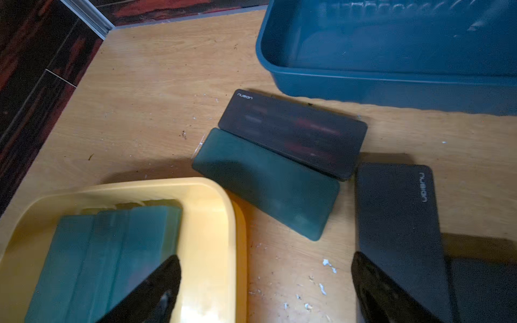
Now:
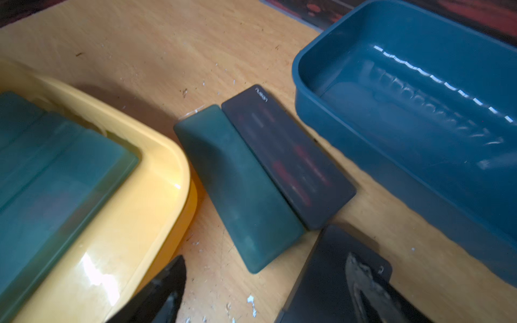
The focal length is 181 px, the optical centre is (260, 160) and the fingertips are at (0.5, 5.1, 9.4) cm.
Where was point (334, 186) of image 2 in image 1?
[346, 132]
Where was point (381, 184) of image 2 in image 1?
[386, 105]
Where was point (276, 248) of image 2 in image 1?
[324, 210]
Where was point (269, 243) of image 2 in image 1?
[317, 210]
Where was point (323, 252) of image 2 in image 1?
[366, 190]
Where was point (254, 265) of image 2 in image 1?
[314, 234]
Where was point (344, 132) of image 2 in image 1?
[330, 81]
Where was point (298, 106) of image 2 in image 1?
[279, 85]
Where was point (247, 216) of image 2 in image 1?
[288, 200]
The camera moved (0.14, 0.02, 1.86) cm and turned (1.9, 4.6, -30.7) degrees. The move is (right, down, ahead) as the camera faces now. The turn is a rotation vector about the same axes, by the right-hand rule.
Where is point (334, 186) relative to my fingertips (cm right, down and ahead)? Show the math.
Same point in image 1: (346, 132)
Lens distortion: small
With the camera's turn undone = (346, 132) rotated by (-1.9, -4.6, 30.7) degrees = (330, 181)
Shift in y = 181 - 186 = -5 px, too small to triangulate
Depth by eye ≈ 20.5 cm
Right of the camera ≈ 8.3 cm
Down from the camera ≈ 2.8 cm
Offset = (right, down, depth) - fingertips = (8.3, 2.8, 20.5) - (0.5, 5.1, 9.4) = (7.8, -2.3, 11.1) cm
Would closing now pinch that exact spot? no
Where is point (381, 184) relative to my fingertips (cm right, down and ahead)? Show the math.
Same point in image 1: (386, 105)
Lens distortion: small
With the camera's turn undone = (386, 105) rotated by (-1.9, -4.6, 30.7) degrees = (374, 178)
Shift in x = 374 - 381 = -7 px, too small to triangulate
Depth by eye ≈ 22.4 cm
Right of the camera ≈ 14.9 cm
Down from the camera ≈ 2.8 cm
Offset = (right, down, depth) - fingertips = (14.9, 2.8, 22.4) - (0.5, 5.1, 9.4) = (14.4, -2.3, 13.0) cm
Would closing now pinch that exact spot? no
